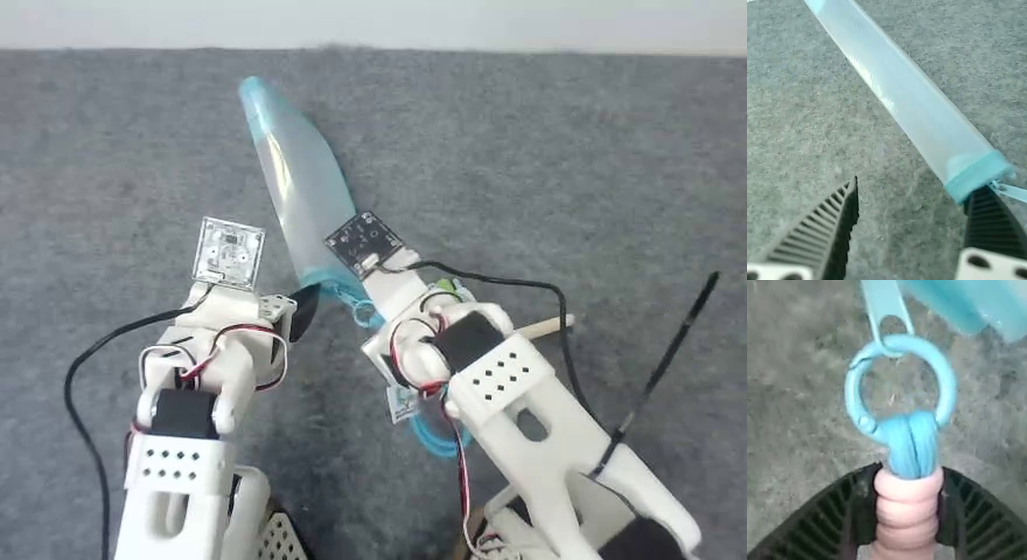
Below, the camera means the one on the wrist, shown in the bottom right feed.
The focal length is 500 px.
[request] Distance of the pink bead at column 905, row 531 from the lens?
A. 0.124m
B. 0.061m
[reply] A.
[request] Distance of pixel column 817, row 546 from the lens?
A. 0.247m
B. 0.160m
C. 0.103m
[reply] C.
[request] Distance of pixel column 793, row 364 from the lens?
A. 0.055m
B. 0.102m
C. 0.188m
D. 0.348m
[reply] C.
[request] Distance of pixel column 996, row 445 from the lens?
A. 0.089m
B. 0.187m
[reply] B.
